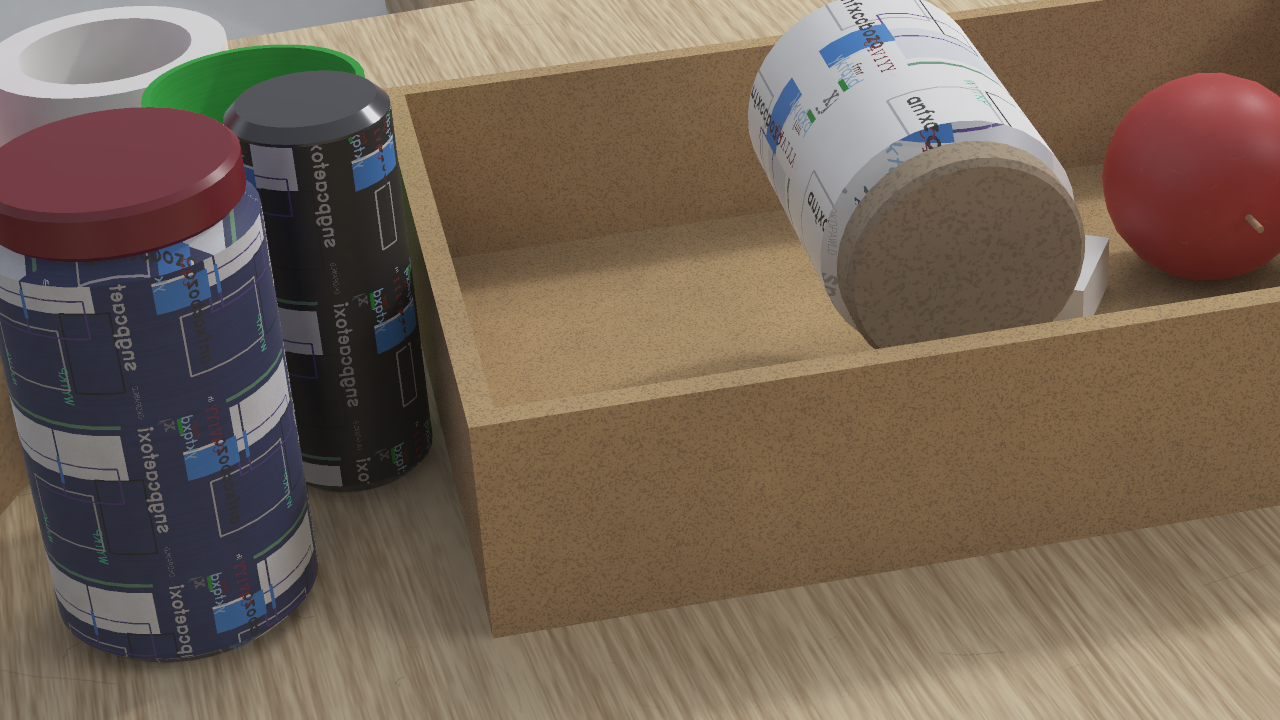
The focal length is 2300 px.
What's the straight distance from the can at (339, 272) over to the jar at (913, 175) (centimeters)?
18.3
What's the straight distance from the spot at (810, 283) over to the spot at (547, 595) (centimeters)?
22.8
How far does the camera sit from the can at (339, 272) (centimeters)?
73.1
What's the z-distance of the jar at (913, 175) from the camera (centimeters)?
69.9
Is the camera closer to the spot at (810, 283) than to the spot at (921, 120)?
no
